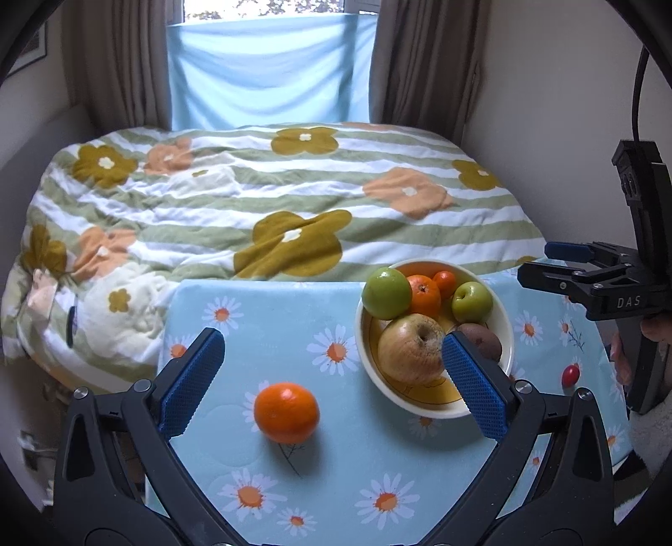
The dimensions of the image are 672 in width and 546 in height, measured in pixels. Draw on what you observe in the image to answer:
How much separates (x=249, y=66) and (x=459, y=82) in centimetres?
112.3

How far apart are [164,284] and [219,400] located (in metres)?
0.410

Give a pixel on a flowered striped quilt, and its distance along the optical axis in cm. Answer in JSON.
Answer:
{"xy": [273, 198], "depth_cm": 74.0}

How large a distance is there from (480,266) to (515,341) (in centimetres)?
35.2

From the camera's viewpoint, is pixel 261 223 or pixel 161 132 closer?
pixel 261 223

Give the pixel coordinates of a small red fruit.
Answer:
(571,375)

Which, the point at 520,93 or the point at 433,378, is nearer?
the point at 433,378

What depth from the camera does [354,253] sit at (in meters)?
0.603

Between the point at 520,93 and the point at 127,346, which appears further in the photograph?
the point at 520,93

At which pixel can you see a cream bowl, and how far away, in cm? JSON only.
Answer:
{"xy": [506, 336], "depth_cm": 25.7}

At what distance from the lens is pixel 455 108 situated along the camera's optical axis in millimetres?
1156

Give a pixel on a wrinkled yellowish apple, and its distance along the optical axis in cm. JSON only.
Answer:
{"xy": [410, 349], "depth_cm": 20.9}

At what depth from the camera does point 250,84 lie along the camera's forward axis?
3.636 feet

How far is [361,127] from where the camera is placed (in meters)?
1.080

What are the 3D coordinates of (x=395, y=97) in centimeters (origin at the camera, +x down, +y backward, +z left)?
(-86.4, -119.0, -33.2)

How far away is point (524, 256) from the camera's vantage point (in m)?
0.608

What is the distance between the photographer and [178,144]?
35.50 inches

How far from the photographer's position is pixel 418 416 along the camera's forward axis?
227mm

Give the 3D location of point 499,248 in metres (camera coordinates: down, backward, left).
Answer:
(-0.023, -0.635, -0.474)

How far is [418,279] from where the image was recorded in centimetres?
28.4

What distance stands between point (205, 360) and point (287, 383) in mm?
144
